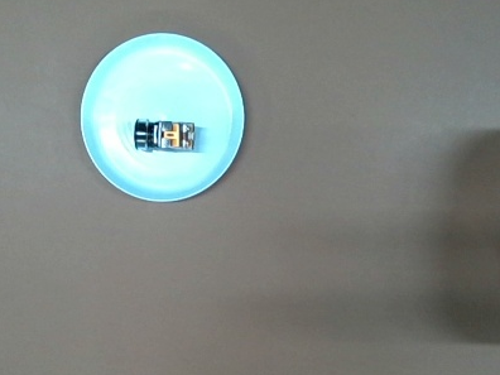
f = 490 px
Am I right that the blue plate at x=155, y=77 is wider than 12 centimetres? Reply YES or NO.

YES

